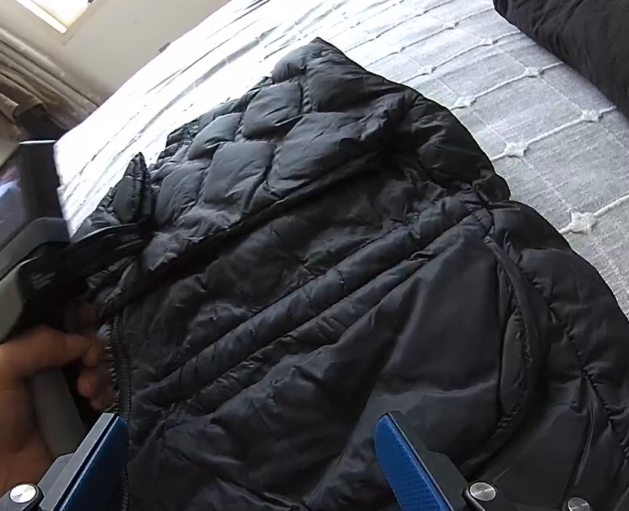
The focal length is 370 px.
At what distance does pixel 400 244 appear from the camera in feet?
0.657

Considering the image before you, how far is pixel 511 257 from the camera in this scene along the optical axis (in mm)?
160

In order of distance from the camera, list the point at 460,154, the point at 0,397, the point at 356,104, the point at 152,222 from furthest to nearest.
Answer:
the point at 152,222 → the point at 356,104 → the point at 460,154 → the point at 0,397

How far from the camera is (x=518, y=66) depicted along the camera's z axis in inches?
10.41

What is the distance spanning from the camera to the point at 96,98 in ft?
6.398

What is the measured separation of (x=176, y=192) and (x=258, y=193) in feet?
0.390

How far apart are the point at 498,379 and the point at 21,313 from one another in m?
0.219

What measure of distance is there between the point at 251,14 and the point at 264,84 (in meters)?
0.606

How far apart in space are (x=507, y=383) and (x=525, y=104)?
222 millimetres

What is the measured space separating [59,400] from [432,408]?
0.192 metres

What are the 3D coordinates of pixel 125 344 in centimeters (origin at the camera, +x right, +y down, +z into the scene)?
(-15.9, 7.2, 28.0)

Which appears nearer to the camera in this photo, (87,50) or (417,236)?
(417,236)

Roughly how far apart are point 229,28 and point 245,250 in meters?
0.808

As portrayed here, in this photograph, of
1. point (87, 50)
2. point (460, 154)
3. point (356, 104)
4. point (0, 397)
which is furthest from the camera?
point (87, 50)

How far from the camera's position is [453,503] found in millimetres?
66

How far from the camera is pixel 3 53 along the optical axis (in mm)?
1402

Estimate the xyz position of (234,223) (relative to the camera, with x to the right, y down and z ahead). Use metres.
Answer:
(-0.057, -0.023, 0.264)

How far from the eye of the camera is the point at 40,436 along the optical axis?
15.3cm

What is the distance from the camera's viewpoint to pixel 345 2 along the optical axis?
536 mm

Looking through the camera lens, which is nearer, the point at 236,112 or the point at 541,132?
the point at 541,132

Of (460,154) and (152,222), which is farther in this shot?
(152,222)

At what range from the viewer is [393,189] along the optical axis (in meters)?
0.226

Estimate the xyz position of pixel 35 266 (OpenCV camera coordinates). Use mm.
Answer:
(-144, 0, 156)
